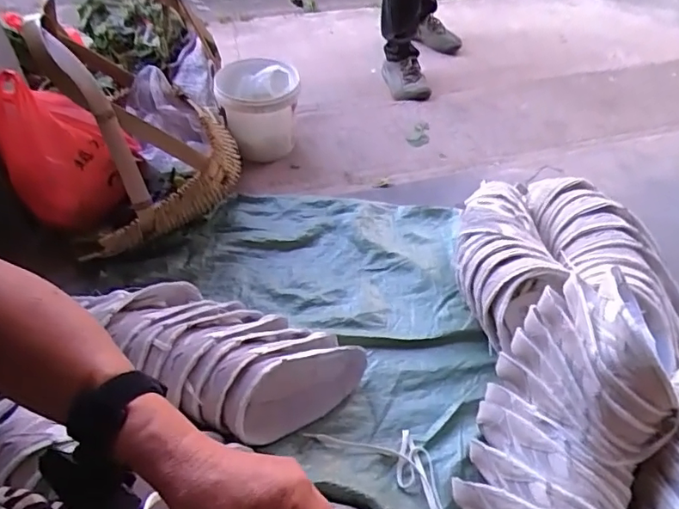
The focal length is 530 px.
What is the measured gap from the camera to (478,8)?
221.4 cm

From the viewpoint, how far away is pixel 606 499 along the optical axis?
655mm

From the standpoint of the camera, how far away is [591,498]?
0.649 metres

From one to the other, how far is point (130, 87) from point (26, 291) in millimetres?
895

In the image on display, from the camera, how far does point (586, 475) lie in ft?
2.183

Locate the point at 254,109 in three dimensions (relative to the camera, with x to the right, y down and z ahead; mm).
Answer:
(-190, -326, 1198)

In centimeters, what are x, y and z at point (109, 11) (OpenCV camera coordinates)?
(-58.3, -61.6, 135.2)

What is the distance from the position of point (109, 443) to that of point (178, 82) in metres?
1.103

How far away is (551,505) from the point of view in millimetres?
653

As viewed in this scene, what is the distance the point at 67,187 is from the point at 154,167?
0.545 ft

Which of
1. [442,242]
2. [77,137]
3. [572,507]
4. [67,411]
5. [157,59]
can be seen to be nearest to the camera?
[67,411]

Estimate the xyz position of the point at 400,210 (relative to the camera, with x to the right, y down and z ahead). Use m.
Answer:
(0.140, -0.100, 1.210)

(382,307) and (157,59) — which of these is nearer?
(382,307)

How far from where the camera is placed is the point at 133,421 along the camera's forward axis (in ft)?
1.097

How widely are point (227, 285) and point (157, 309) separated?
200 mm

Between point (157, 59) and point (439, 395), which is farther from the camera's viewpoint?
point (157, 59)

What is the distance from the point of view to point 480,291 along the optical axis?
0.900m

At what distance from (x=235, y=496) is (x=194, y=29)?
3.956 feet

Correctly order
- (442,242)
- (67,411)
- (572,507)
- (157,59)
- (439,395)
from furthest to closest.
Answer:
(157,59)
(442,242)
(439,395)
(572,507)
(67,411)

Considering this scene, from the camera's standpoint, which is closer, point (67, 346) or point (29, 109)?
point (67, 346)

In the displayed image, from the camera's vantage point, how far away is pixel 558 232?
997 mm

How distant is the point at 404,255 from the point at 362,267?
8.9 cm

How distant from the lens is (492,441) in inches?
30.35
